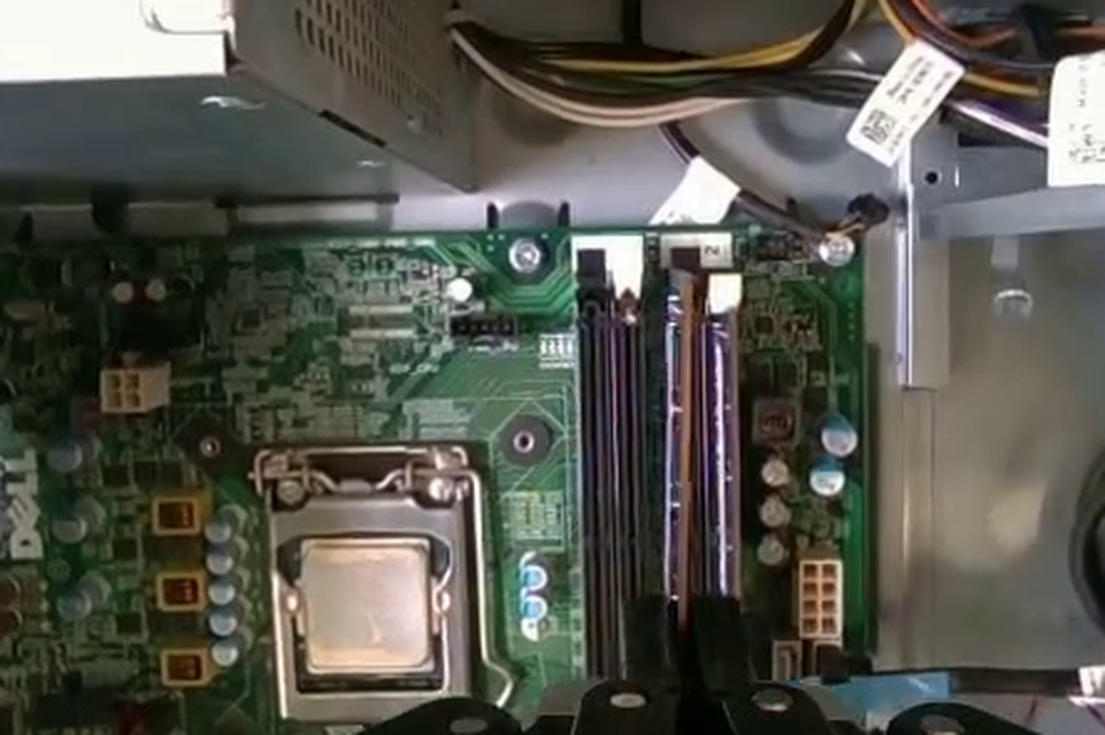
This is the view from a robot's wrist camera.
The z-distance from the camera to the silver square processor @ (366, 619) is 23.0 cm.
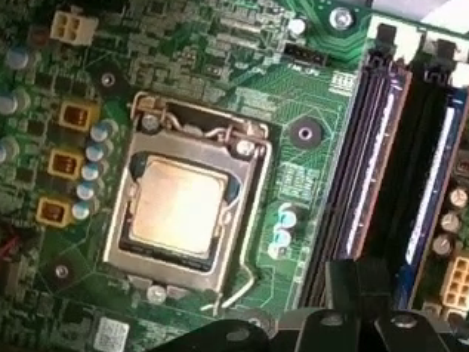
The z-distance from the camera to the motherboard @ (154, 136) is 21.0 cm.
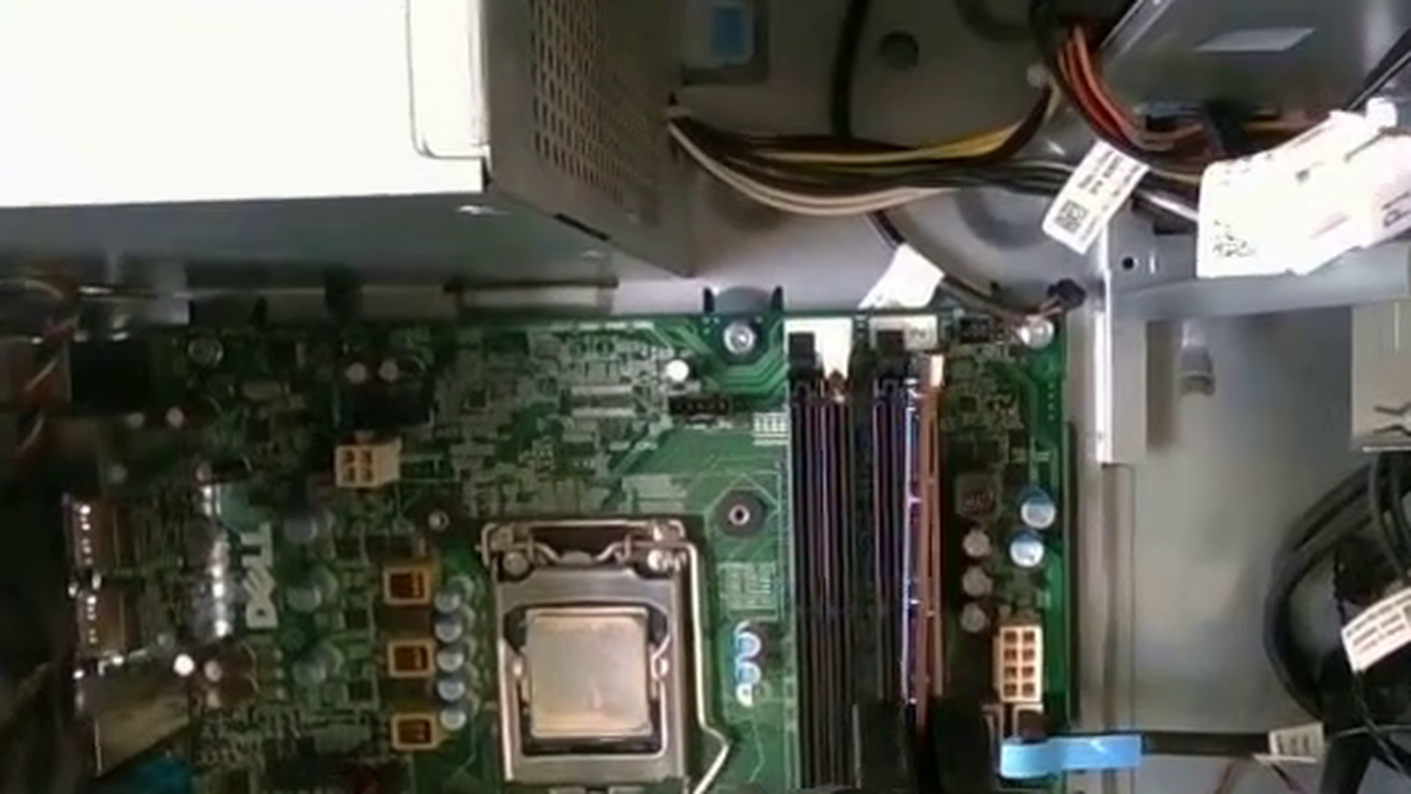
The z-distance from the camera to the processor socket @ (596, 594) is 25.6 cm.
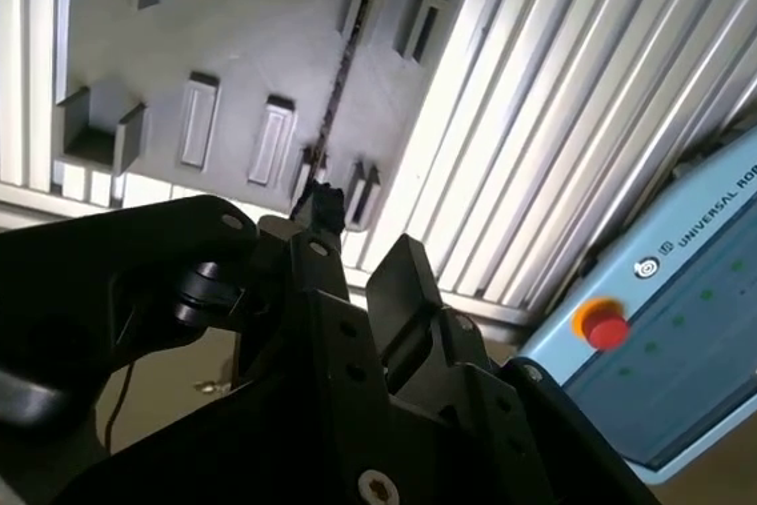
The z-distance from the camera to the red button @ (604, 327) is 36.0 cm.
